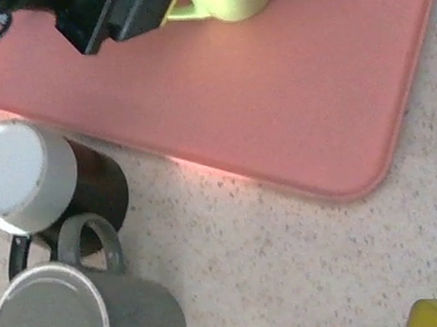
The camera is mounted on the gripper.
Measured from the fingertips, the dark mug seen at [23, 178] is 233mm away.
